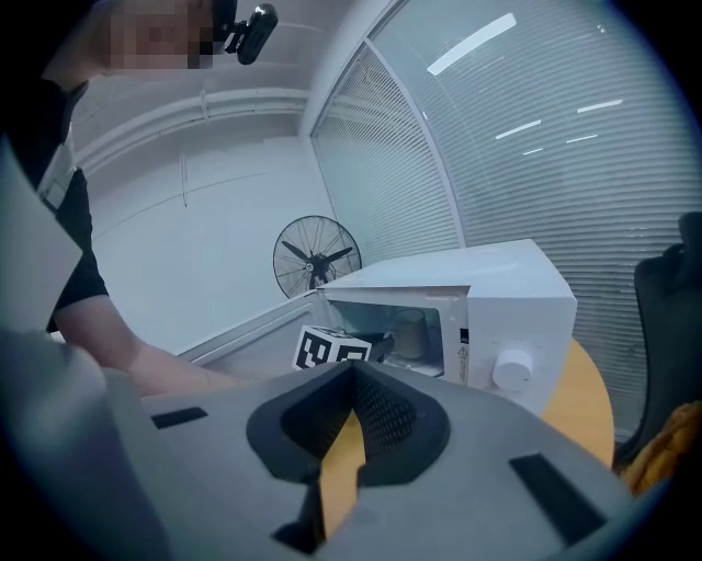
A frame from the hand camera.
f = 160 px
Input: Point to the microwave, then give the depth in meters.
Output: 483,295, 0.13 m
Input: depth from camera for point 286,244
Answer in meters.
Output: 1.28
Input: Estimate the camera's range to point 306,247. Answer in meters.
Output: 1.29
